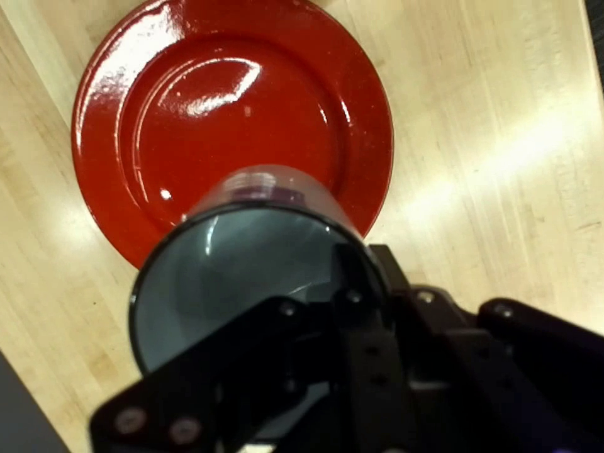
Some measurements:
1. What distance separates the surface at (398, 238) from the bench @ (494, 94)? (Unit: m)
approximately 0.143 metres
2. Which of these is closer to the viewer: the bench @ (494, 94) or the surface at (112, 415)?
the surface at (112, 415)
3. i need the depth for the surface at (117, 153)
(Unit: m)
approximately 0.371 metres
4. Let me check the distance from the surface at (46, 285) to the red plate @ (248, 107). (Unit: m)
approximately 0.256 metres
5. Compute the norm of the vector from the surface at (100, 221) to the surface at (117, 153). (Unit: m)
approximately 0.059 metres
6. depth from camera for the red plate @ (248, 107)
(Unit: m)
approximately 0.377 metres
